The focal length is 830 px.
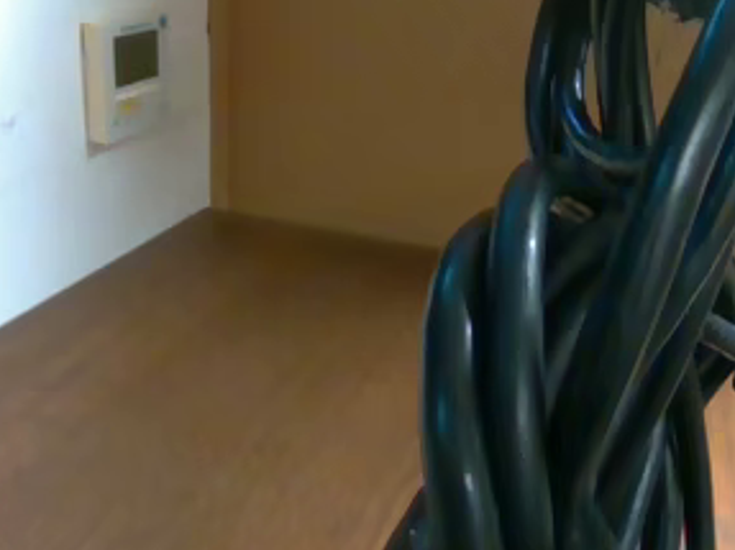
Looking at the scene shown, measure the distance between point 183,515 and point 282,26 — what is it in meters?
0.64

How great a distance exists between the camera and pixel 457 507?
0.266 feet

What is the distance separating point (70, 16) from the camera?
832 millimetres

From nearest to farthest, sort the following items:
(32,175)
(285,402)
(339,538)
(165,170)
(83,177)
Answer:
(339,538) → (285,402) → (32,175) → (83,177) → (165,170)

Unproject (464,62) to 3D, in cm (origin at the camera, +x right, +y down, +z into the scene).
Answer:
(11.4, -24.9, 96.2)

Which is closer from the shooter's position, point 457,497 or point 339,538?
point 457,497

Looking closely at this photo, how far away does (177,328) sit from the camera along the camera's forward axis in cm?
84.3

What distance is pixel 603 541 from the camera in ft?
0.25

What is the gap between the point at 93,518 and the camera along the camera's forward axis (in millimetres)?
600

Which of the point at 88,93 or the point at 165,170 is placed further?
the point at 165,170

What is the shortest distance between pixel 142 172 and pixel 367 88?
27.5 cm

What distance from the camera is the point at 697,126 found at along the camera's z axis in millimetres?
86

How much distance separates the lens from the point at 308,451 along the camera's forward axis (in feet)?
2.20

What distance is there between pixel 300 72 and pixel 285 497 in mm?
592

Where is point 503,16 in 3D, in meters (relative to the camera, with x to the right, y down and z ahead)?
(0.154, -0.294, 0.924)

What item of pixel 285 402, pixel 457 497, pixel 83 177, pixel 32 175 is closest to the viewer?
pixel 457 497

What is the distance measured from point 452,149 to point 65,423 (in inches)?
20.74

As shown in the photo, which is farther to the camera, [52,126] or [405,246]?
[405,246]

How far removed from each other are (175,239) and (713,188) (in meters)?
1.00

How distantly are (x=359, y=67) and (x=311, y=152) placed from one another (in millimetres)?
131

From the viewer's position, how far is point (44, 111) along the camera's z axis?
825 mm

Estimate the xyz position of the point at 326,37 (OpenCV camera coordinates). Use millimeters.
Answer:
(-47, -287, 1017)

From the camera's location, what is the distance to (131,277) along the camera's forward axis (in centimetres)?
94.8
